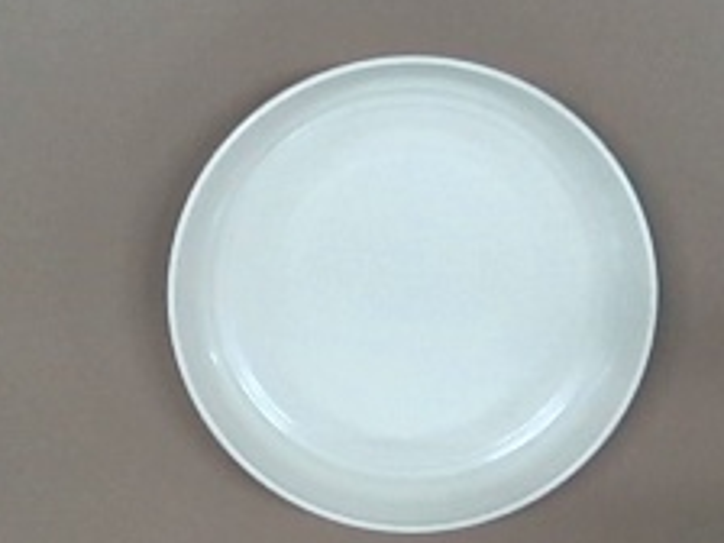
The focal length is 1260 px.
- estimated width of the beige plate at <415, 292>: 0.199 meters
